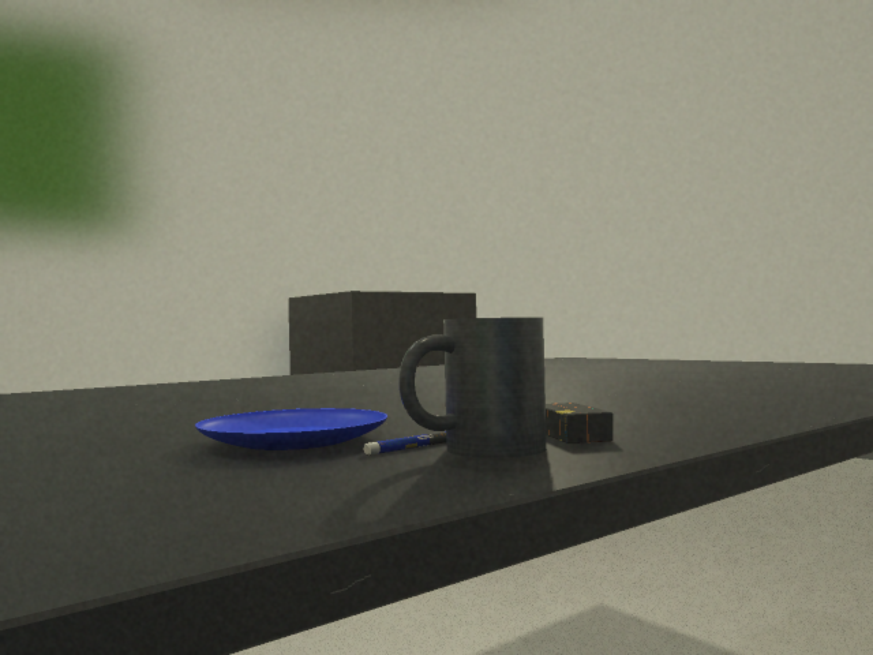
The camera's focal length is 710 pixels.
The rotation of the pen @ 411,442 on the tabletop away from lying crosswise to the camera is 41°.
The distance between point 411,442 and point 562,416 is 0.106 meters.
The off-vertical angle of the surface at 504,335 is 0°.
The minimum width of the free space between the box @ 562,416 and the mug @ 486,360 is 0.018 meters.
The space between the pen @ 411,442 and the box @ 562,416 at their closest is 0.059 meters.
